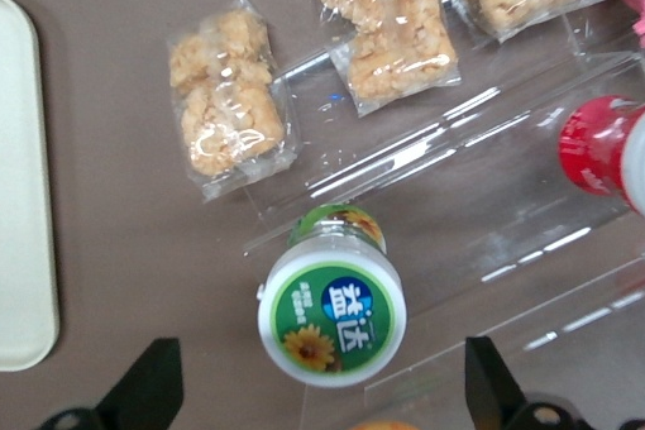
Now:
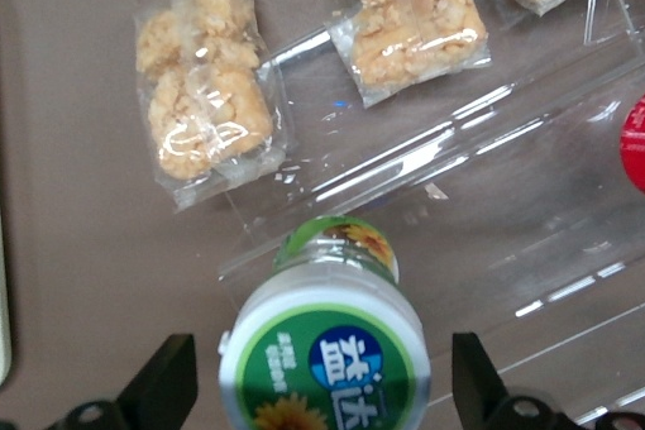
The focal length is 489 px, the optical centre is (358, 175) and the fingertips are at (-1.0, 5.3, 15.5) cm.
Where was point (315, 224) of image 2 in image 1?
[320, 210]
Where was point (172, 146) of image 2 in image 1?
[202, 148]
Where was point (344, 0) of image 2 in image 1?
[342, 28]
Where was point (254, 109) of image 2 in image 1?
[269, 118]
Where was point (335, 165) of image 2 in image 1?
[334, 163]
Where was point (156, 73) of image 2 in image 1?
[187, 88]
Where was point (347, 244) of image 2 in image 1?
[345, 224]
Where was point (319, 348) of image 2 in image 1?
[329, 292]
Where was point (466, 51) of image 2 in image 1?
[440, 72]
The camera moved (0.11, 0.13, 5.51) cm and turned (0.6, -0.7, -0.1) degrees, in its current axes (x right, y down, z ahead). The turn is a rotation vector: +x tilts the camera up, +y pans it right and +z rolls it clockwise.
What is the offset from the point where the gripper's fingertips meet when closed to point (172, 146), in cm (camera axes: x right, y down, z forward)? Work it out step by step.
In image 1: (202, 148)
Lens distortion: small
Without the rotation = (202, 148) rotated by (-0.6, 0.7, 0.1) degrees = (209, 153)
Shift in x = 209 - 172 = 37 px
Pixels from centre = 209 - 358 = -149 px
Depth = (focal length × move right - pixels from centre × move ahead) / shift = (489 × 0.11 - (-149) × 5.51) / 37 = (53.79 - (-820.99)) / 37 = 874.78 / 37 = 23.6 cm
Right of the camera = (x - centre x) × depth / focal length = (172 - 358) × 23.6 / 489 = -9.0 cm
Down from the camera = (y - centre y) × depth / focal length = (146 - 175) × 23.6 / 489 = -1.4 cm
Offset = (right, down, depth) - fingertips = (-9.0, -1.4, 23.6) - (-1.0, 5.3, 15.5) = (-8.0, -6.7, 8.1) cm
Between the fingers? no
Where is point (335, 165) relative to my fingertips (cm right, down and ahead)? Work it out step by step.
In image 1: (334, 163)
Lens distortion: small
Without the rotation = (334, 163) rotated by (-0.6, 0.7, 0.1) degrees = (340, 168)
Shift in x = 340 - 335 = 5 px, too small to triangulate
Depth ≈ 28.7 cm
Right of the camera = (x - centre x) × depth / focal length = (335 - 358) × 28.7 / 489 = -1.3 cm
Down from the camera = (y - centre y) × depth / focal length = (165 - 175) × 28.7 / 489 = -0.6 cm
Offset = (right, down, depth) - fingertips = (-1.3, -0.6, 28.7) - (-1.0, 5.3, 15.5) = (-0.3, -5.9, 13.2) cm
Between the fingers? no
